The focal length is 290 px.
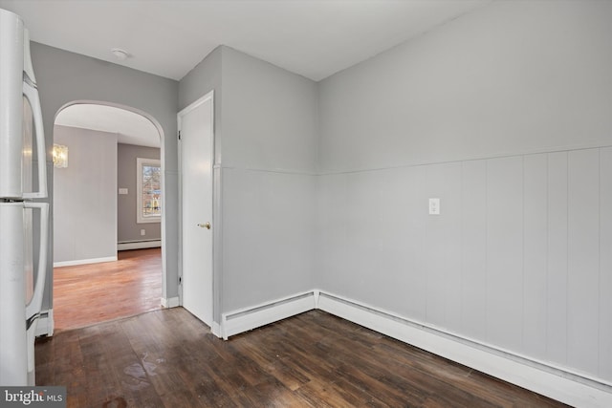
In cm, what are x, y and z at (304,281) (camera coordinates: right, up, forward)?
(-2, -88, 331)

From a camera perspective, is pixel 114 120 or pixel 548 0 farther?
pixel 114 120

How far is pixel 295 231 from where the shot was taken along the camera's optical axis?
3211 mm

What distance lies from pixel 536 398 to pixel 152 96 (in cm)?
418

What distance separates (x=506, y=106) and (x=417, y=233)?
1122 millimetres

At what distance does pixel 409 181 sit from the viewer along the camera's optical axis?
254 centimetres

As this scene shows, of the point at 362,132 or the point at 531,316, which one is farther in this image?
the point at 362,132

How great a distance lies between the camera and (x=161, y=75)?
10.8 ft

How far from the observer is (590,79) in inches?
67.1

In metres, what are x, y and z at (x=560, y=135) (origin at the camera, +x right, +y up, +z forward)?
(1.57, 0.42, 1.80)

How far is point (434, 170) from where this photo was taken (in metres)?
2.38

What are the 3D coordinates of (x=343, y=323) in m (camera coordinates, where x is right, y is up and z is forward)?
(0.38, -1.21, 2.95)

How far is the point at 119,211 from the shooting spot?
7.11m

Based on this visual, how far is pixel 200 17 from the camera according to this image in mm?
2273

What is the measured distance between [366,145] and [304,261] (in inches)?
56.5

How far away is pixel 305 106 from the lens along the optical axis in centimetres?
334

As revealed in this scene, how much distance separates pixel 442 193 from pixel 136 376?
262cm

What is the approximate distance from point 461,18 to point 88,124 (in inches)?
242

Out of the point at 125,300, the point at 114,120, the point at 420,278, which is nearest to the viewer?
the point at 420,278

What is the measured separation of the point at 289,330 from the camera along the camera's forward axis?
280 centimetres

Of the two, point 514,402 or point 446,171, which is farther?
point 446,171

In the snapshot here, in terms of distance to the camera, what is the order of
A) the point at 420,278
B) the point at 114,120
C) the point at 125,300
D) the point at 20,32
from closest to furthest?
1. the point at 20,32
2. the point at 420,278
3. the point at 125,300
4. the point at 114,120

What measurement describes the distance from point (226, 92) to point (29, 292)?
6.76 feet
